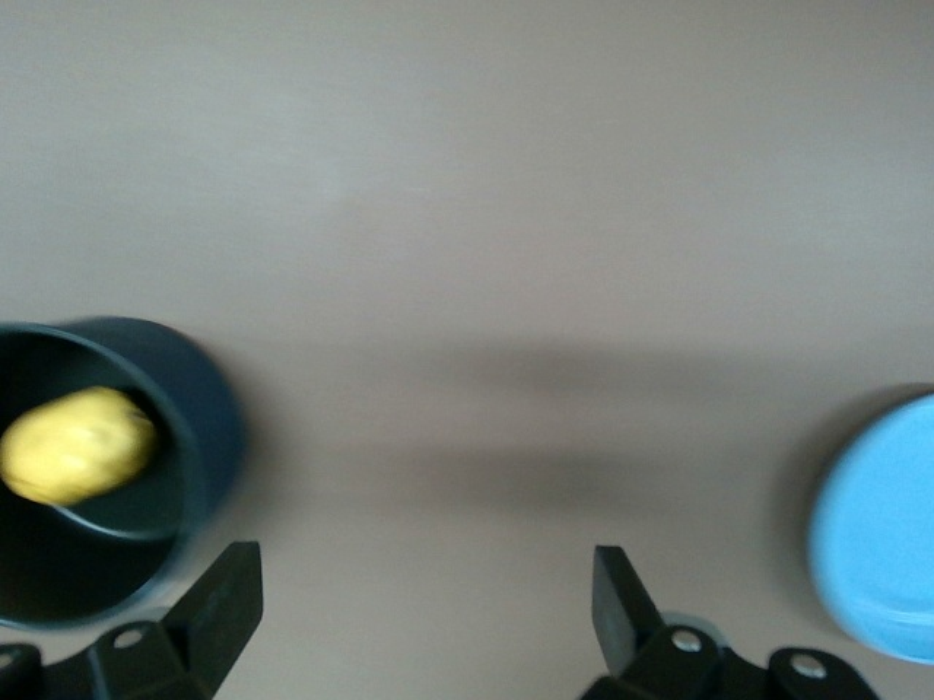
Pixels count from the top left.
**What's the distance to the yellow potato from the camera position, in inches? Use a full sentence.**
Along the camera's viewing axis, the yellow potato is 12.9 inches out.

